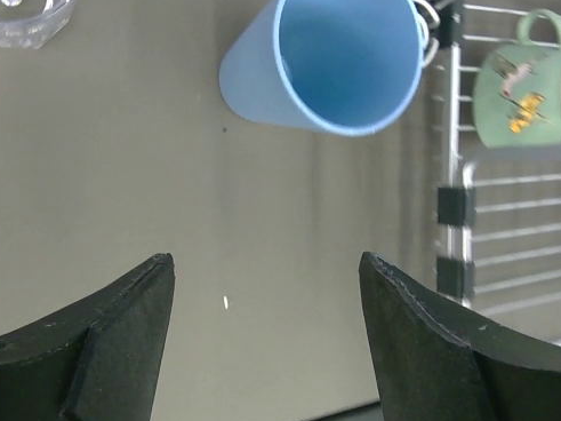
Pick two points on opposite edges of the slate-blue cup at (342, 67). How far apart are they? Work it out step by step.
Real size ≈ 8.6 cm
Endpoints: (269, 3), (399, 116)
Size in pixels = sqrt((399 - 269)^2 + (116 - 3)^2) = 172 px
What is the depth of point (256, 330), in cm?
35.9
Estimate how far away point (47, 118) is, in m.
0.284
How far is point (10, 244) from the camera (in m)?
0.284
